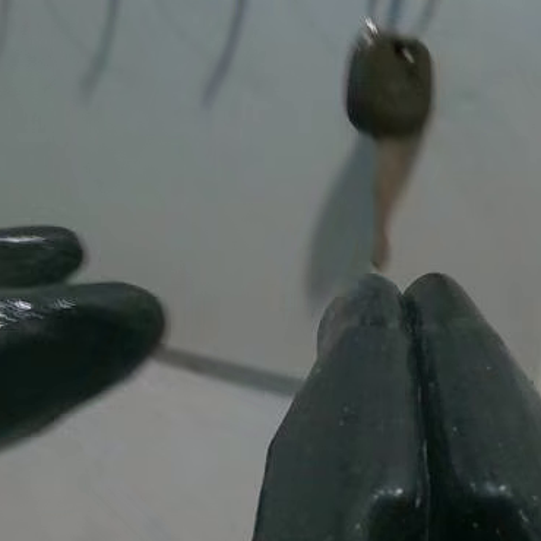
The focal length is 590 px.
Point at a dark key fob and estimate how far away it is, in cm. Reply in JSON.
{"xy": [389, 94], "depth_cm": 17.5}
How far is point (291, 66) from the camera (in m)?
0.21
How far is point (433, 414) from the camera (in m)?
0.07
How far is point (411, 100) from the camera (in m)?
0.18
